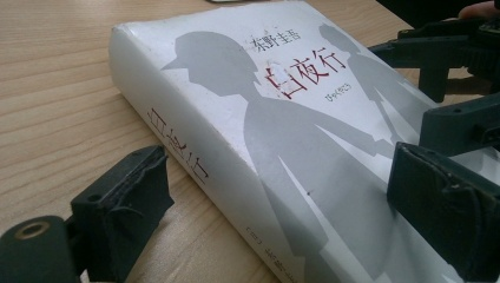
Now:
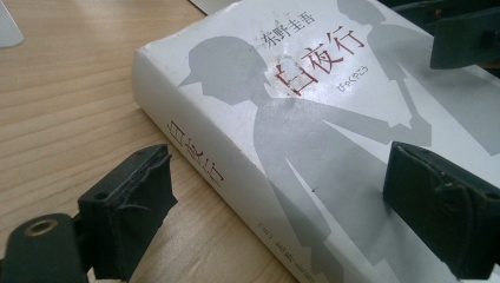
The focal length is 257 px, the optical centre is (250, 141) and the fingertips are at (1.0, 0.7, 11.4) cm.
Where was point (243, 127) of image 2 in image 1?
[233, 121]
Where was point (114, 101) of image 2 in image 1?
[92, 85]
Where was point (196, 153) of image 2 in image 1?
[178, 146]
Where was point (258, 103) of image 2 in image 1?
[249, 99]
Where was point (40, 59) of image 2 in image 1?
[7, 34]
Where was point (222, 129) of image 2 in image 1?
[209, 119]
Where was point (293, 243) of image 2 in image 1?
[284, 251]
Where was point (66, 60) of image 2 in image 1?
[38, 37]
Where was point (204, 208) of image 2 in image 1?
[187, 206]
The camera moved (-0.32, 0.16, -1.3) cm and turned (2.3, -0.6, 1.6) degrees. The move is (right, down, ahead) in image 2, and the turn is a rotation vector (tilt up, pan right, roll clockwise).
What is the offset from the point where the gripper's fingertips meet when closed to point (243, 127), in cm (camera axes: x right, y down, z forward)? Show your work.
In image 1: (233, 121)
Lens distortion: small
With the camera's turn undone = (233, 121) rotated by (-2.3, 0.6, -1.6) degrees = (235, 132)
Disparity in x = 235 - 243 = -8 px, too small to triangulate
Depth by eye ≈ 9.7 cm
Right of the camera = (x - centre x) · depth / focal length = (243 - 250) · 9.7 / 257 = -0.3 cm
Down from the camera = (y - centre y) · depth / focal length = (127 - 141) · 9.7 / 257 = -0.5 cm
Offset = (right, down, depth) - fingertips = (-0.3, -0.5, 9.7) - (1.0, 0.7, 11.4) = (-1.3, -1.2, -1.7) cm
Between the fingers? maybe
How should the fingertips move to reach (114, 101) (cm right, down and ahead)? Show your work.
In image 1: (92, 85)
Lens distortion: small, but the shift is too small to rely on once the turn is undone
Depth by eye ≈ 14.4 cm
Right of the camera = (x - centre x) · depth / focal length = (114 - 250) · 14.4 / 257 = -7.6 cm
Down from the camera = (y - centre y) · depth / focal length = (101 - 141) · 14.4 / 257 = -2.2 cm
Offset = (right, down, depth) - fingertips = (-7.6, -2.2, 14.4) - (1.0, 0.7, 11.4) = (-8.6, -2.9, 3.0) cm
Between the fingers? no
